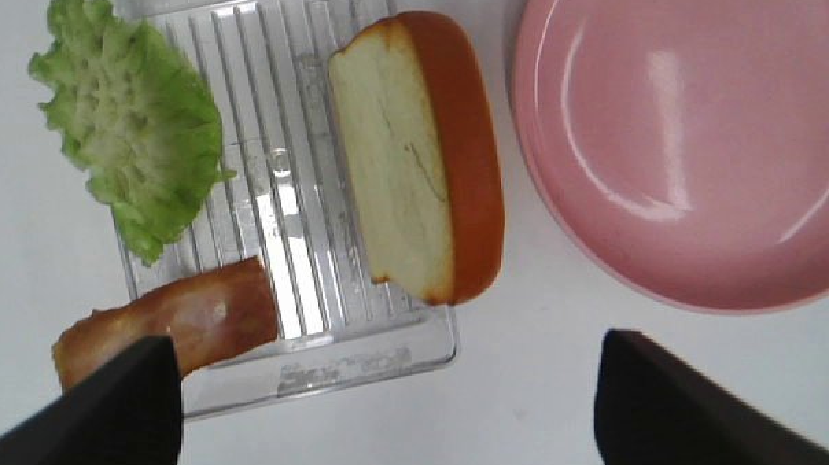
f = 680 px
[request] Which way should you move, and how far in each direction, so you point directly at the tray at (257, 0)?
a) 5.9 cm to the right / 4.8 cm down b) 5.9 cm to the left / 4.8 cm down c) 5.9 cm to the right / 4.8 cm up d) 5.9 cm to the left / 4.8 cm up
[reply] d
[request] How far apart sideways are the gripper tips and the bread slice at (412, 110), and in what direction?
[reply] 1.0 cm to the right
[request] In this picture, the plate at (671, 76) is left of the gripper or right?
a) left b) right
[reply] b
[request] tcp to the bread slice at (412, 110) along the approach axis, how far
a) 5.8 cm b) 10.9 cm c) 3.1 cm
[reply] b
[request] Along the gripper's forward direction, how far do the fingertips have left to the tray?
a) 16.1 cm b) 24.0 cm
[reply] b
[request] Gripper vs the bread slice at (412, 110) in the camera picture: move up or move down to point straight at it?
a) up b) down
[reply] a
